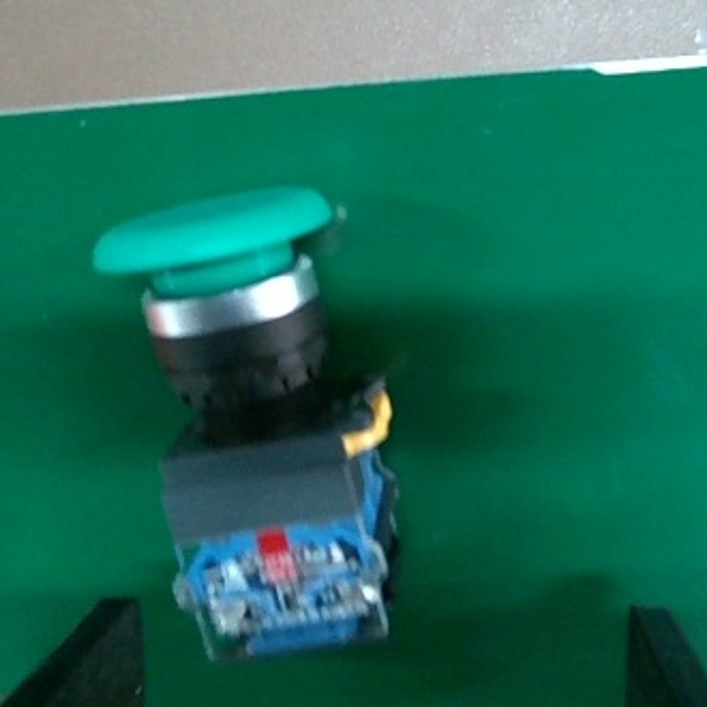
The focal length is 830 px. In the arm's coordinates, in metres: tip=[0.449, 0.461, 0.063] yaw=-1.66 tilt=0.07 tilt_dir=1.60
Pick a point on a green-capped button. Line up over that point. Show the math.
Green-capped button: at (258, 442)
Going straight down, the gripper lands at: (392, 624)
Offset right in the image ≈ -0.018 m
Offset up in the image ≈ 0.044 m
Image right, in the arm's axes = (cos(yaw), sin(yaw)) = (cos(-1.66), sin(-1.66)) = (-0.089, -0.996)
Image up, in the arm's axes = (-sin(yaw), cos(yaw)) = (0.996, -0.089)
Move = offset right · image right + offset up · image up = -0.018 · (-0.089, -0.996) + 0.044 · (0.996, -0.089) = (0.045, 0.014) m
New position = tip + move = (0.449, 0.461) + (0.045, 0.014) = (0.494, 0.475) m
Distance to move = √(0.045² + 0.014²) = 0.047 m
Already lined up (within 0.02 m)? 0.047 ≥ 0.02, so no
